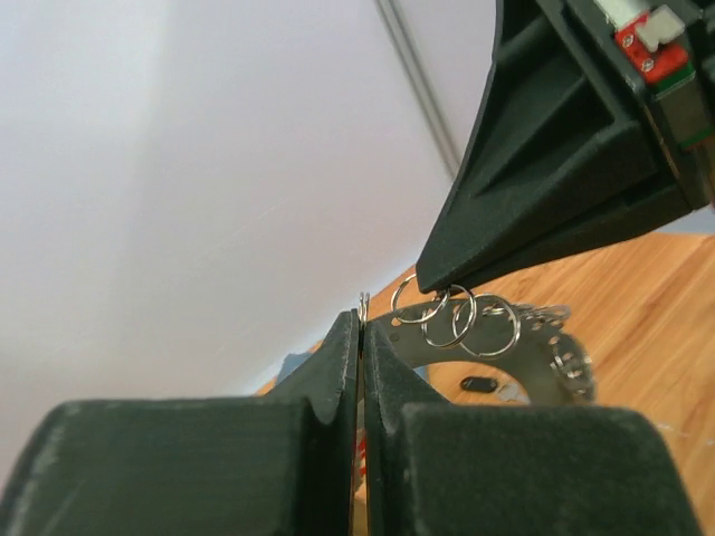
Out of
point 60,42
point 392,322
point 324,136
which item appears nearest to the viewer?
point 392,322

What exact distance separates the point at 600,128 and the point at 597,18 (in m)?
0.027

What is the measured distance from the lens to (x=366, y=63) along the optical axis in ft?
2.598

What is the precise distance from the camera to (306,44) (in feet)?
2.404

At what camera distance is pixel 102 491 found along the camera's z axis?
0.030 meters

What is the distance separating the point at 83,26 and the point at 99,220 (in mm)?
259

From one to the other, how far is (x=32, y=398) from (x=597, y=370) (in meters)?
0.722

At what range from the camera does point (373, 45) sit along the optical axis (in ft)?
2.609

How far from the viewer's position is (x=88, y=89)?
1.937ft

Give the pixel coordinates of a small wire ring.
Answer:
(364, 303)

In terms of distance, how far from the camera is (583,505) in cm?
3.0

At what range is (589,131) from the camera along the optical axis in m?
0.121

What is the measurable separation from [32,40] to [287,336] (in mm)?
551

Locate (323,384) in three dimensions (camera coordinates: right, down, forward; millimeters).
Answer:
(-8, 22, 86)

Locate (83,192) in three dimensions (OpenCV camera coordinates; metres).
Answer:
(-0.392, -0.111, 0.602)

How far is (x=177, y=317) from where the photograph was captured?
0.683m

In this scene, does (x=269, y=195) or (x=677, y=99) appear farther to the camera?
(x=269, y=195)

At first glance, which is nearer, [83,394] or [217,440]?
[217,440]
